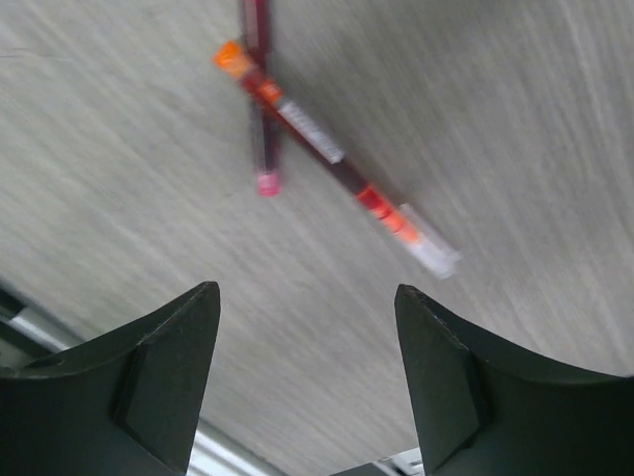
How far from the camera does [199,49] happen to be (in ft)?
0.502

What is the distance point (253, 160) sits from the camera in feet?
0.585

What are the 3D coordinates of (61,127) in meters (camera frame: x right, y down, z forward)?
(-0.109, -0.047, 0.171)

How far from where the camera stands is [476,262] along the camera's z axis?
0.208 metres

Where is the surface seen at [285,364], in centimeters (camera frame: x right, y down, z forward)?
(-2.0, 8.0, 25.6)

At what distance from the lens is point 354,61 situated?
15.5 cm

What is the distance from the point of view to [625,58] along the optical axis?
0.500ft

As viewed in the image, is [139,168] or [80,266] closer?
[139,168]

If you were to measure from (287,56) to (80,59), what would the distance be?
8.1 centimetres

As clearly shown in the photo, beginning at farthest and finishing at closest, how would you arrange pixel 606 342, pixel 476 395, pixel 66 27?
pixel 606 342
pixel 66 27
pixel 476 395

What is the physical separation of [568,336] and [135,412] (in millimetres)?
243

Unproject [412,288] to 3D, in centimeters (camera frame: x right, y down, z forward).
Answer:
(3.2, 1.7, 13.7)

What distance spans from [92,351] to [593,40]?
0.187 m

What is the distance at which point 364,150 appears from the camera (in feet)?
0.574

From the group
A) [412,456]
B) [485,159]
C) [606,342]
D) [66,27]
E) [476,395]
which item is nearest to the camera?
[476,395]

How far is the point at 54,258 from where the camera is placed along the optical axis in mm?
211

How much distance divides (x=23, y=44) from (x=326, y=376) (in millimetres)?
230

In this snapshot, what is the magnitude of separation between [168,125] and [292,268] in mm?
91

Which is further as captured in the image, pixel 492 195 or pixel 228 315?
pixel 228 315

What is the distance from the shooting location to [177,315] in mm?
105

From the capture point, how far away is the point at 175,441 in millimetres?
103

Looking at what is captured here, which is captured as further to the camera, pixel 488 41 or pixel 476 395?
pixel 488 41

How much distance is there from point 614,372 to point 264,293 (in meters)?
0.226
